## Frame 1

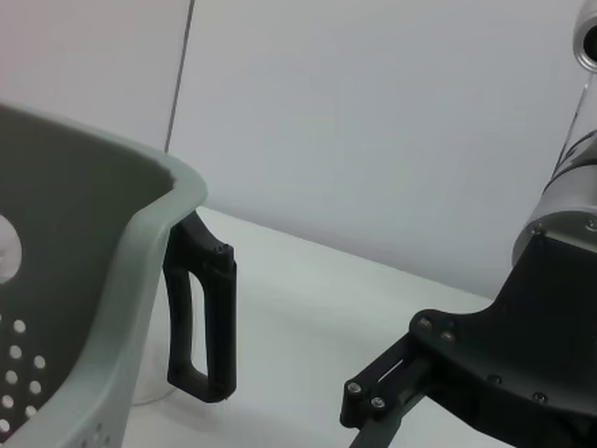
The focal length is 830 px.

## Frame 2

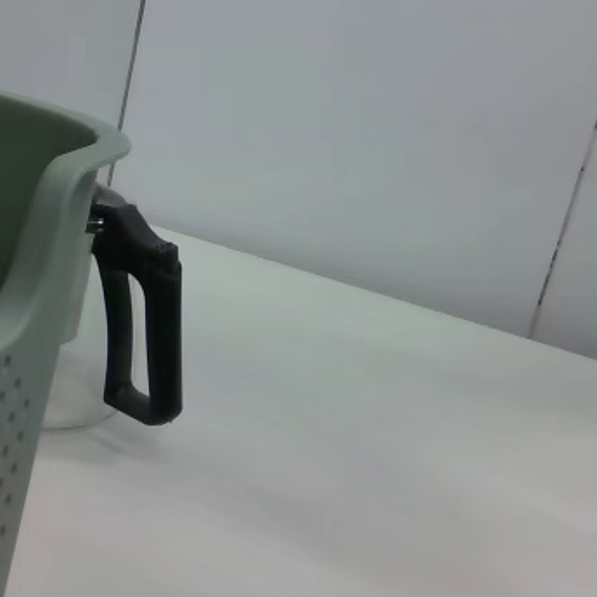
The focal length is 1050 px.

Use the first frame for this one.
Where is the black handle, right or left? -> left
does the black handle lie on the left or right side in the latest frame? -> left
